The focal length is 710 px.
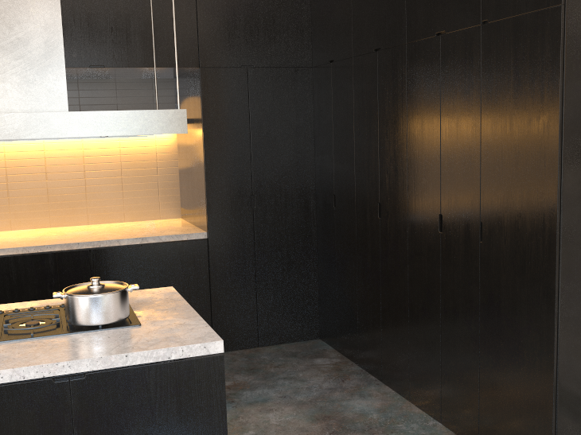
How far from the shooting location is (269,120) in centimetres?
540

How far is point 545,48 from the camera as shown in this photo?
301cm

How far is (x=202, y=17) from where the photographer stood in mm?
5147

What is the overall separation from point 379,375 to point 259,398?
2.76 ft

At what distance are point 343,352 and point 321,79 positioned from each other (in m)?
2.07

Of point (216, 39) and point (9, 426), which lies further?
point (216, 39)

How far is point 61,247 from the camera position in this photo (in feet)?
16.4

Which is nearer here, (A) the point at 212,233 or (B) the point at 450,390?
(B) the point at 450,390

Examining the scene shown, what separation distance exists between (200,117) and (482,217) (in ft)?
8.16

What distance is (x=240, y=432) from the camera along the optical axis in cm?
401

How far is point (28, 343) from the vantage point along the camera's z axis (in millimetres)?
2593

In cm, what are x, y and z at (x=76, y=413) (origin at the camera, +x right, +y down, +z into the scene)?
(-73, 67, 241)

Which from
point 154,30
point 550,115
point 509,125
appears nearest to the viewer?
point 550,115

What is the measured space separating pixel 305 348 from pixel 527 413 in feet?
7.95

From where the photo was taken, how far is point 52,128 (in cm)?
249

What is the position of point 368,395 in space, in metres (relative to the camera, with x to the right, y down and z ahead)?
(0.50, 1.14, 4.50)

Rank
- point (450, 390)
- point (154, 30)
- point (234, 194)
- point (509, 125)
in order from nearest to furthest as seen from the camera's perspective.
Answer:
point (509, 125)
point (450, 390)
point (154, 30)
point (234, 194)

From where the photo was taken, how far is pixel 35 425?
2.36 metres

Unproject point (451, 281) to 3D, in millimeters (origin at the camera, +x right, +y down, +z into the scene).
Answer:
(874, 350, 3829)

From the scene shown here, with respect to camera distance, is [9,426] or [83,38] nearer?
[9,426]

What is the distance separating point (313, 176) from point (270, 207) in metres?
0.43

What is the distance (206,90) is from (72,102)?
53.5 inches

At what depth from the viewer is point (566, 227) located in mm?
3037
